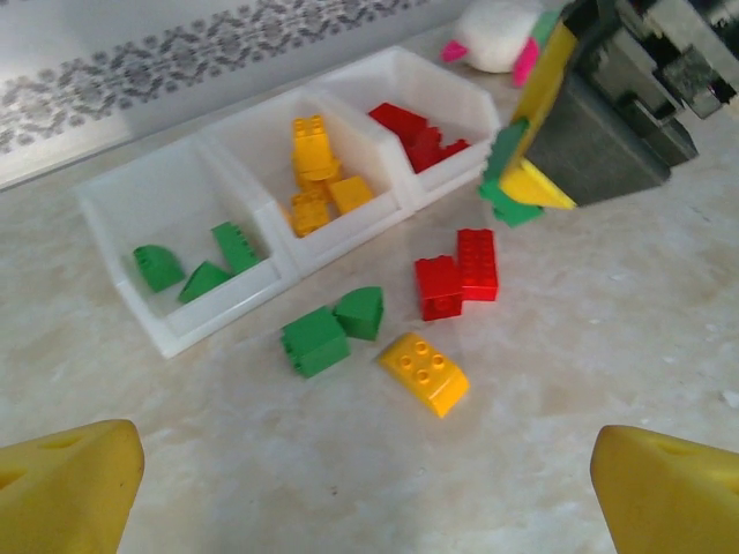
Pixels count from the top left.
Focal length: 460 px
Between the surface at (565, 406) and the tray at pixel (173, 338), the distance is 11.2 in.
Between the tray at pixel (173, 338) and the surface at (523, 516), the nearer to the camera turns out to be the surface at (523, 516).
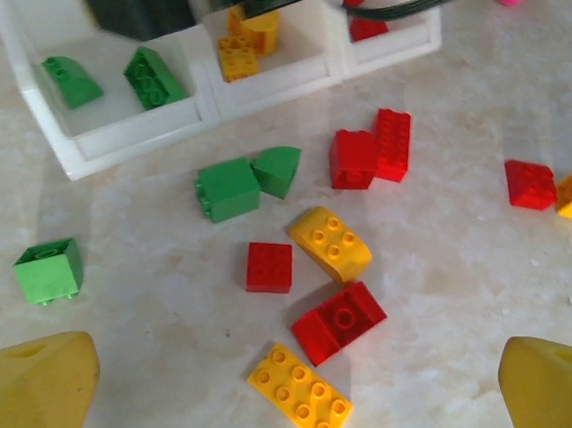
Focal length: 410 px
Between the flat yellow brick at pixel (300, 394) and the red brick at pixel (338, 321), the distance is 2.0 in.
Between the surface at (2, 414) and the flat yellow brick at pixel (300, 394), the nearer to the camera turns out to be the surface at (2, 414).
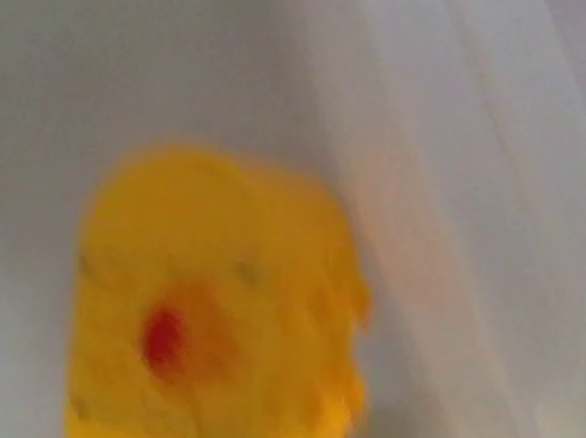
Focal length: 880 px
Between the translucent white three-compartment plastic tray at pixel (473, 204) and the surface at (238, 34), the distance is 3.7 in.
Between the surface at (278, 12) and the translucent white three-compartment plastic tray at pixel (473, 204), the nearer to the camera turns out to be the translucent white three-compartment plastic tray at pixel (473, 204).
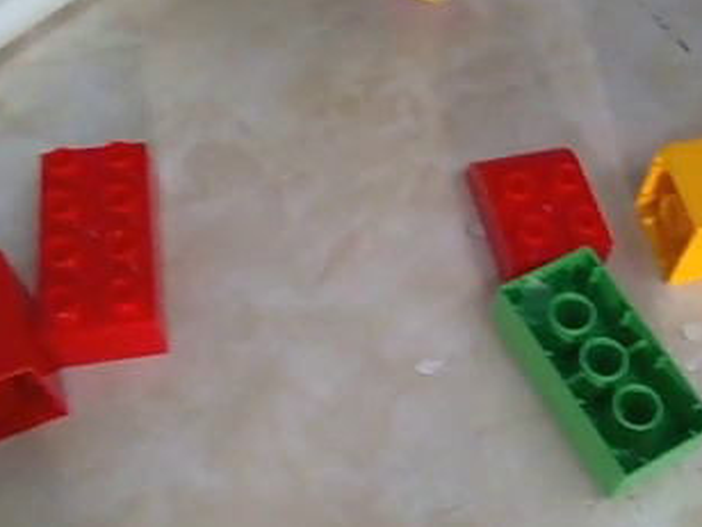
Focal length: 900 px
Between the surface at (53, 179) and the legos at pixel (602, 368), the distance is 6.6 in.
